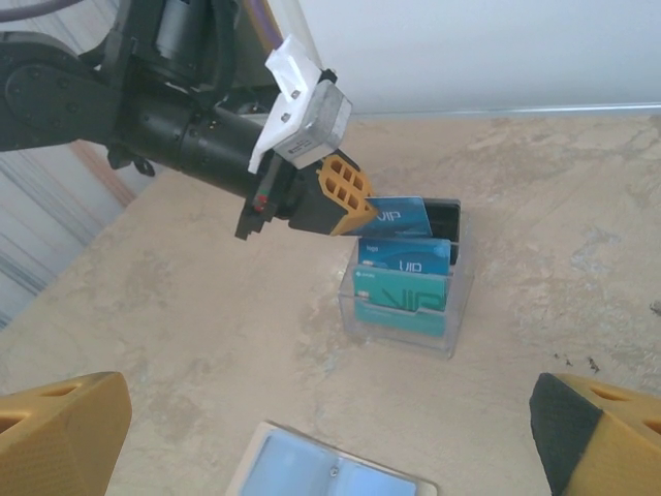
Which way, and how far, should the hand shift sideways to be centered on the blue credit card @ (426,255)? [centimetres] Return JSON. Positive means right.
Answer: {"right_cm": 8.4}
